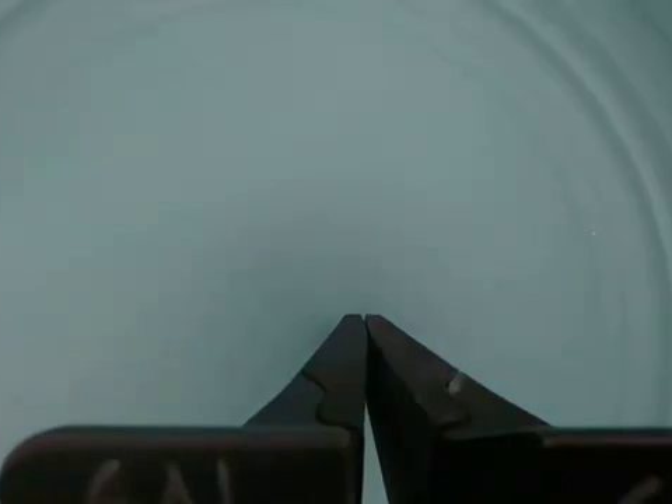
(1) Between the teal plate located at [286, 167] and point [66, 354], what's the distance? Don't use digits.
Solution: Three inches
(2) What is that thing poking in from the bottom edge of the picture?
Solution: It's a gripper with two pointed fingers.
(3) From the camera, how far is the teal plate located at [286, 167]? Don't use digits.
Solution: Four inches
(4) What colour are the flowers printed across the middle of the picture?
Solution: There are no flowers; it's plain.
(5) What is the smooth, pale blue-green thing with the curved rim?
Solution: It looks like a plate or a shallow dish.
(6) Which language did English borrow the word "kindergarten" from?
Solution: English borrowed it from German.
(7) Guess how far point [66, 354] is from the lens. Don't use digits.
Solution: Four inches
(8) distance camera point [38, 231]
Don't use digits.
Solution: Four inches
